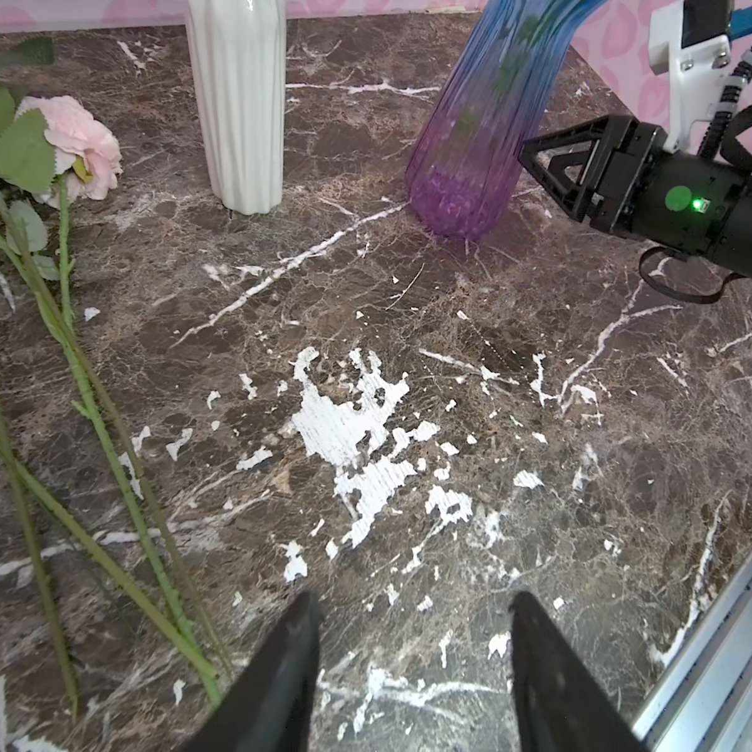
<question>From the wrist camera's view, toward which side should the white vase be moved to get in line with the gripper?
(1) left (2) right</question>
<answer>2</answer>
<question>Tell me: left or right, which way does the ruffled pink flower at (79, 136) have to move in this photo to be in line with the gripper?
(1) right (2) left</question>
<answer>1</answer>
